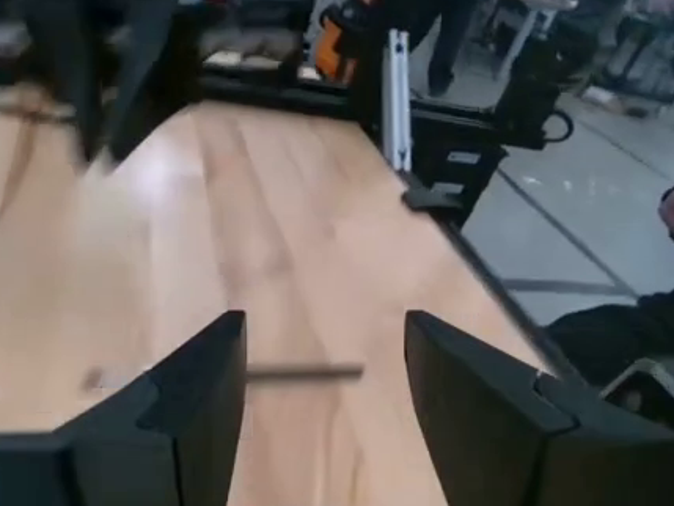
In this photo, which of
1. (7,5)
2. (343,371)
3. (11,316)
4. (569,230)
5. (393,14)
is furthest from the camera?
(569,230)

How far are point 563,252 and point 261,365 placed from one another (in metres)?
1.883

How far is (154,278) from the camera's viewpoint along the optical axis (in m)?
0.288

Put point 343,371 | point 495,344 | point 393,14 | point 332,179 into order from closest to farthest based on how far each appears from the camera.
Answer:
point 343,371 < point 495,344 < point 332,179 < point 393,14

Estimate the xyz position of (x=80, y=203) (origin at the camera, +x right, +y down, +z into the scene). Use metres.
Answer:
(-0.171, -0.033, 0.323)

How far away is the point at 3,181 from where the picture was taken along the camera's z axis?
0.316m

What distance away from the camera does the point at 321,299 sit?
323 mm

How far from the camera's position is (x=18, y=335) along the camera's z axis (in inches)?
8.94

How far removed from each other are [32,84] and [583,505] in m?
0.274

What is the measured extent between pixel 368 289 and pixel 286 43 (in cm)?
16.8

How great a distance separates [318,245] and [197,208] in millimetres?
92

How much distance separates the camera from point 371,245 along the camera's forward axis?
396 millimetres

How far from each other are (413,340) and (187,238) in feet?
0.842

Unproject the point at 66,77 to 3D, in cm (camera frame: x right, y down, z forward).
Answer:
(-11.1, -7.2, 19.8)

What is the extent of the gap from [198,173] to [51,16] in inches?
8.04

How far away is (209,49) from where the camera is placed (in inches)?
9.53

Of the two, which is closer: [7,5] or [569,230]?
[7,5]

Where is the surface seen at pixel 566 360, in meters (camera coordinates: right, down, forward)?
(0.150, 0.071, 0.353)

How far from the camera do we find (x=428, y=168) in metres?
0.650

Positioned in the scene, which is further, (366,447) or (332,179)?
(332,179)

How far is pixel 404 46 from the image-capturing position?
0.542 metres

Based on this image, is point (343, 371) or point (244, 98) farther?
point (244, 98)

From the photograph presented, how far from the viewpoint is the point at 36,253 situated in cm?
27.3
